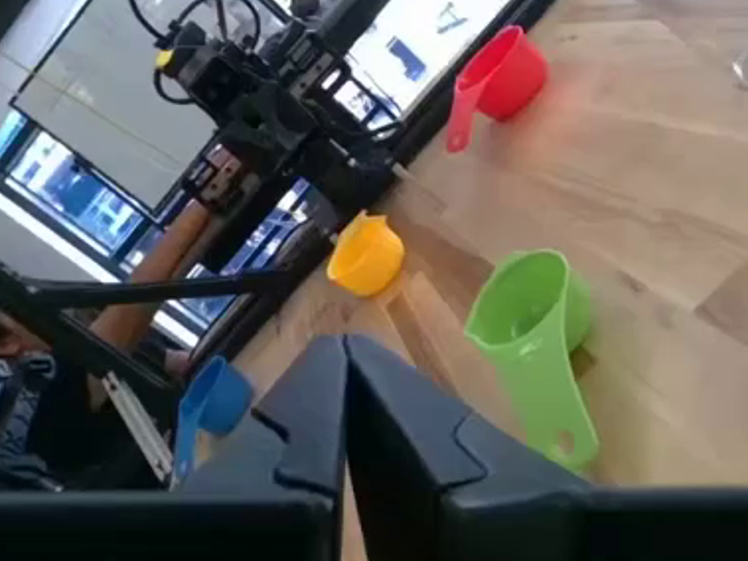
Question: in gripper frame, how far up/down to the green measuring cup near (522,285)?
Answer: Down 9.5 centimeters

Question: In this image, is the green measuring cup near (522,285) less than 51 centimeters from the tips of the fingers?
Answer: Yes

